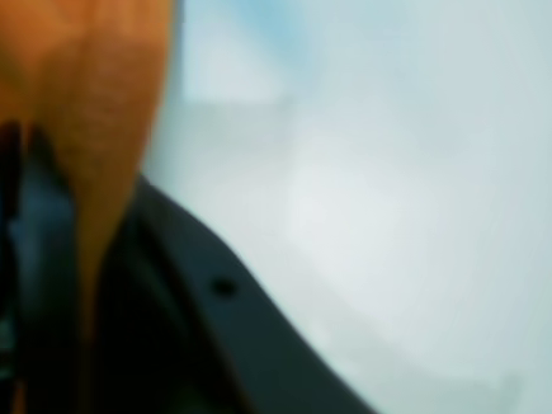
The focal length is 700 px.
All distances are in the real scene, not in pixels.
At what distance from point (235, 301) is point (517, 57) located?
114mm

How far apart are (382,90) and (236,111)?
32 mm

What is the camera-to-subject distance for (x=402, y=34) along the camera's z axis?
0.167m

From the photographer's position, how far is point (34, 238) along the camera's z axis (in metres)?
0.085

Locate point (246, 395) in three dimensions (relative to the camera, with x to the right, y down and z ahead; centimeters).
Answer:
(-0.3, 1.8, 6.7)

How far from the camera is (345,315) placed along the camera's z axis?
7.42 inches

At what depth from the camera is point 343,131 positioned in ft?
0.566

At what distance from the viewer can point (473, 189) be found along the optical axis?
0.595 ft

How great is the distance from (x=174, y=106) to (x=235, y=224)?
0.033 m

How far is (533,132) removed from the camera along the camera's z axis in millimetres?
179

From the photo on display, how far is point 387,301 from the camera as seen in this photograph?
18.9cm

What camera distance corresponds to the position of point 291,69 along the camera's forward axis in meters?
0.166

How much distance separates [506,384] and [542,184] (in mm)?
53

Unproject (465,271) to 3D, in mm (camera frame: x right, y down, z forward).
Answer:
(43, 16, 188)

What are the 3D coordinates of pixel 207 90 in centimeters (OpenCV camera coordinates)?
(-1.6, -2.7, 16.4)

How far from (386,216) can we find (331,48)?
4.3 centimetres

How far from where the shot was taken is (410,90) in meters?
0.172
